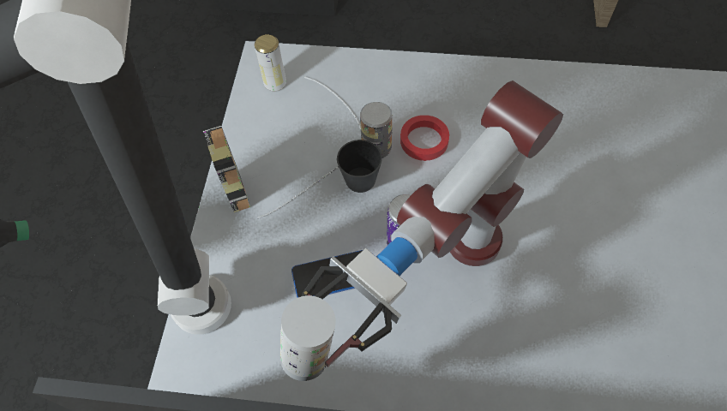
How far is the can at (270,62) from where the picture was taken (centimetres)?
The camera is 133 centimetres from the can at (270,62).
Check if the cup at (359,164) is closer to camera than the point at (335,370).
No.
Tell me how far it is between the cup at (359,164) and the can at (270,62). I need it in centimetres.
About 30 centimetres.
